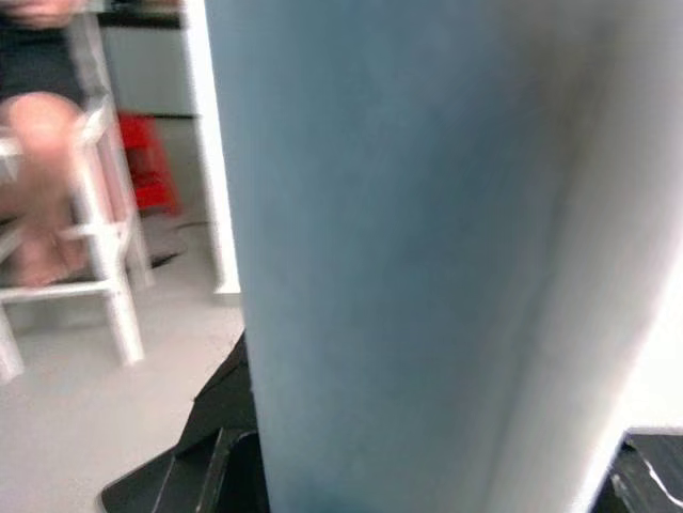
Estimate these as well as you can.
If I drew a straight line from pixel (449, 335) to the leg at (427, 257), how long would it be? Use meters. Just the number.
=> 0.013
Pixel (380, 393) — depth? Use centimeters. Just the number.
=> 6.0
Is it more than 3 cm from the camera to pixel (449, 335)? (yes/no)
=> yes
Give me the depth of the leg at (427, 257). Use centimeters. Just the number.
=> 5.6
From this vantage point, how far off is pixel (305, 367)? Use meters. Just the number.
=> 0.062
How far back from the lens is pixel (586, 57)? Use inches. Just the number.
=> 1.9
